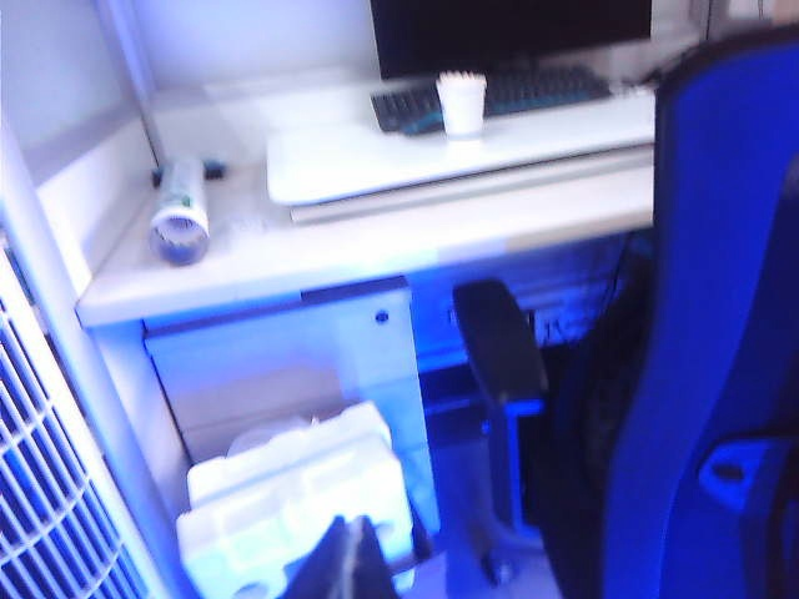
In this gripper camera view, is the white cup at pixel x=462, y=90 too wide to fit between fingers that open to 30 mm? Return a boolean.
True
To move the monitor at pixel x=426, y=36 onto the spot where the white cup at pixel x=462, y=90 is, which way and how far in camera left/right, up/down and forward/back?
51 mm to the right; 161 mm down; 169 mm back.
